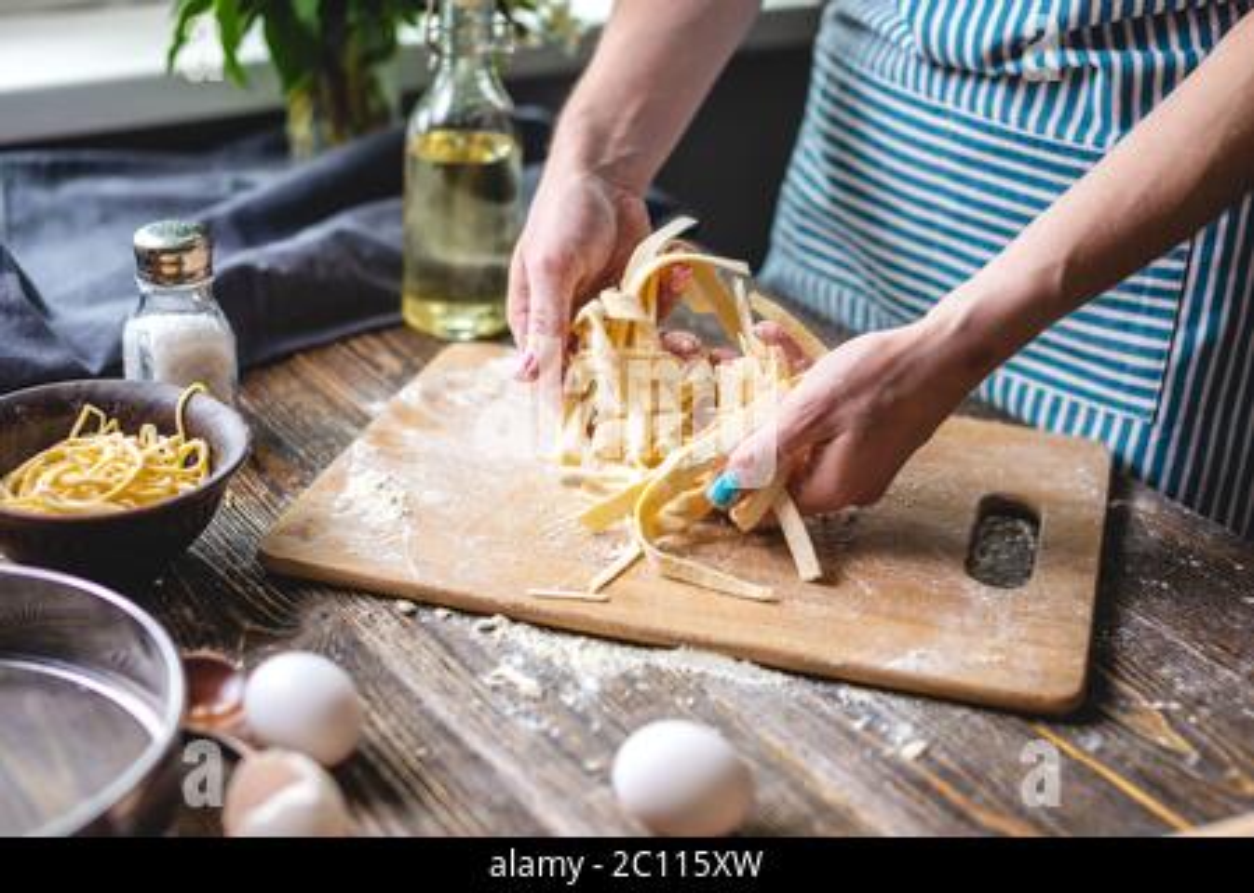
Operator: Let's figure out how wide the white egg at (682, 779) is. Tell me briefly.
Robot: Probably around 0.05 m.
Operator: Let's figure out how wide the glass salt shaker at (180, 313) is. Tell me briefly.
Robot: Probably around 0.05 m.
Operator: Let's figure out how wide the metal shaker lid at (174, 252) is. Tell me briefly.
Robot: Probably around 0.04 m.
